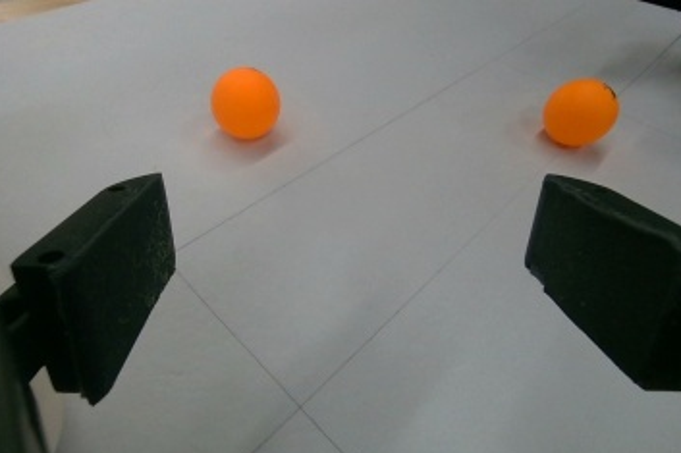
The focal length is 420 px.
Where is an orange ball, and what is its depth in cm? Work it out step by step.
Position in the image: (581, 112)
Opposite edges: (581, 79), (581, 145)
Apparent size = 145 - 79 = 66 px
Physical size ≈ 3.8 cm
Distance = focal length × physical size / apparent size = 420 × 3.8 / 66 = 24.2 cm
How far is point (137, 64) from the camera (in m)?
0.304
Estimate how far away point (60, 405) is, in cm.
14.6
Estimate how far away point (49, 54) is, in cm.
30.7
